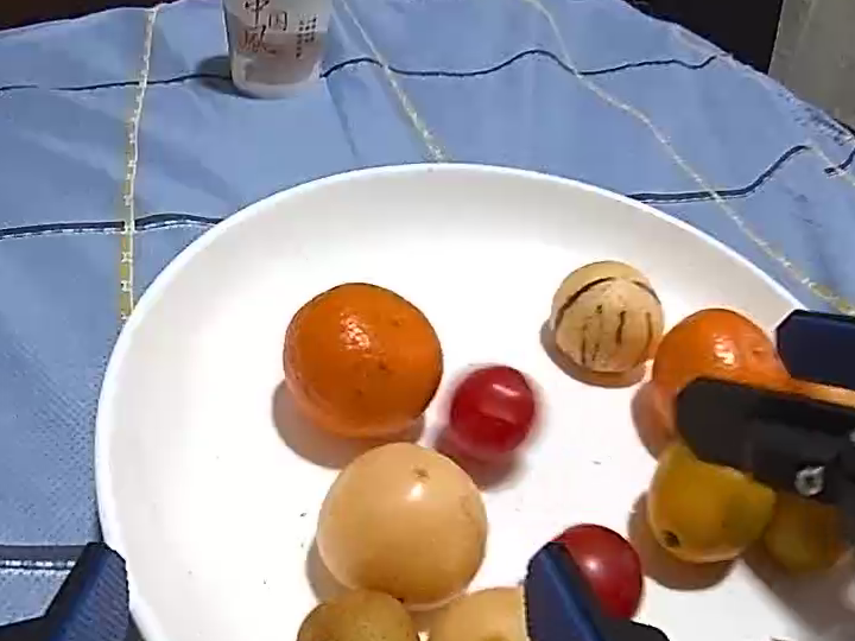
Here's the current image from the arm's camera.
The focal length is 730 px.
Q: The red tomato at (489, 413) — how wide is it in reality?
A: 2.4 cm
Q: What's the camera's distance to the white plate?
1. 34.9 cm 2. 64.5 cm 3. 18.9 cm 4. 10.2 cm
A: 3. 18.9 cm
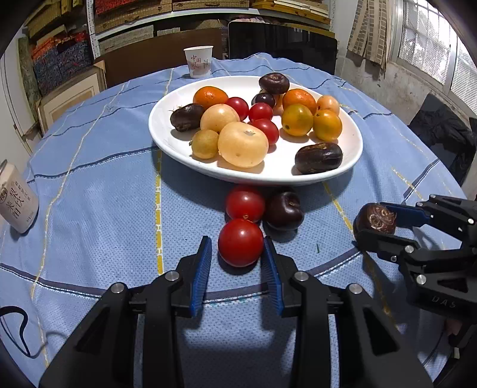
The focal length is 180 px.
Q: What's the camera's distance to the red tomato at (241, 239)?
1. 16.2 cm 2. 10.4 cm
A: 2. 10.4 cm
